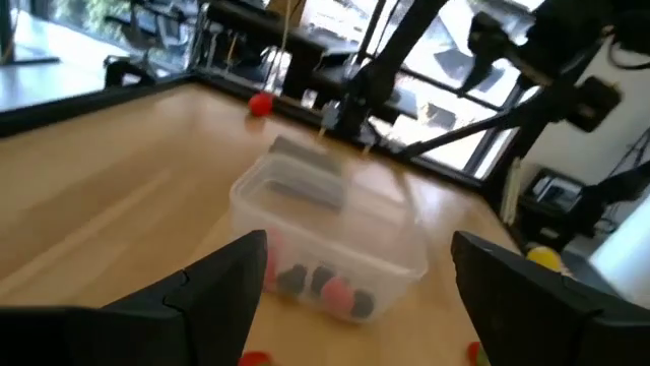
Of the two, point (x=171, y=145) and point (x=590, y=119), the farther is point (x=171, y=145).
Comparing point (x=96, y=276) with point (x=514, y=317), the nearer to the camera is point (x=514, y=317).
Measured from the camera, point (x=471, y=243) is 9.2 cm away.
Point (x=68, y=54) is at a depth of 257.2 cm.
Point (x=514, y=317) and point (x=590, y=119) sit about 38.9 cm from each other.
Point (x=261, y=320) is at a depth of 26.7 cm.
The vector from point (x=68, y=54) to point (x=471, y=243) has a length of 341.3 cm.
